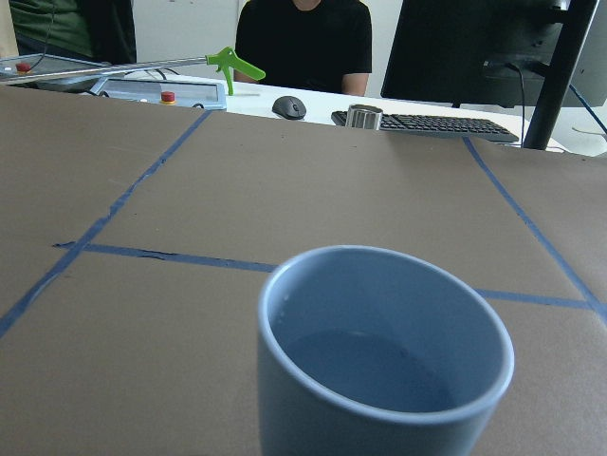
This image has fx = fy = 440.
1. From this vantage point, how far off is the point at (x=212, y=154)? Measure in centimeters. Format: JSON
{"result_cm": 52.9}
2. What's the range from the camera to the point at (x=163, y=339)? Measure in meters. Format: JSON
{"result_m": 0.260}
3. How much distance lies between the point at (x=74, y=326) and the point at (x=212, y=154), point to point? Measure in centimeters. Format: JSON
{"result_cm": 30.6}
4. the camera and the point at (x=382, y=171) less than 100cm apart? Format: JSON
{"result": true}
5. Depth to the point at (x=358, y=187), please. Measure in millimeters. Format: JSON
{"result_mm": 489}
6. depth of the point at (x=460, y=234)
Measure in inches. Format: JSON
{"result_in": 16.6}
